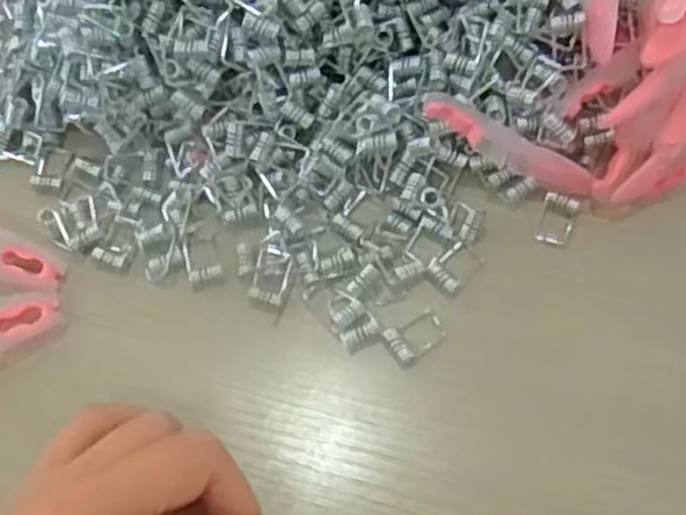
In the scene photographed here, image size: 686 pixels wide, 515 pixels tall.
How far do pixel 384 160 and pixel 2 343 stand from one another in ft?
0.544

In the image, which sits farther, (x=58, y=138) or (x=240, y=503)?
(x=58, y=138)

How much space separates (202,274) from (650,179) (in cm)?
18.2

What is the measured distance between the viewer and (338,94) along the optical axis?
0.340 m

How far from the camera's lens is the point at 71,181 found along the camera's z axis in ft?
1.156

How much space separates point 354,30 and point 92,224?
0.133 metres

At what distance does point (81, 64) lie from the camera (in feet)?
1.080

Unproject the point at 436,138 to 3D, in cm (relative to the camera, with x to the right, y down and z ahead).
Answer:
(3.8, -4.8, 33.4)

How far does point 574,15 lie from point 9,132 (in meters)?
0.241

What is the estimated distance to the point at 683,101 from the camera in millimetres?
327

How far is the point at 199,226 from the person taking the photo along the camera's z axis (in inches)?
13.37

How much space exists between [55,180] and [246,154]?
0.083 m

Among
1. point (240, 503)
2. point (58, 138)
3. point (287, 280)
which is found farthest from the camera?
point (58, 138)

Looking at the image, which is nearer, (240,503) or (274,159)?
(240,503)

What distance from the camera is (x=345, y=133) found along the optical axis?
335mm

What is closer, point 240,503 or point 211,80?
point 240,503

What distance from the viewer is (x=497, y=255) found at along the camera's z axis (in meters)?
0.334

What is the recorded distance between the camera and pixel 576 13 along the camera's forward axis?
328 millimetres

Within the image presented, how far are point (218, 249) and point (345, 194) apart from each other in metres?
0.057

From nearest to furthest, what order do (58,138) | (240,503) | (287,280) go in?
(240,503) < (287,280) < (58,138)

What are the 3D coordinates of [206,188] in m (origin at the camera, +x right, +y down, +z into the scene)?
(-0.056, -0.028, 0.338)

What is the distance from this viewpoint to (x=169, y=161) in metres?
0.351

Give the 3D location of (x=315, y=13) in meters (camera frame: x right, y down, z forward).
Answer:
(-0.011, -0.099, 0.332)
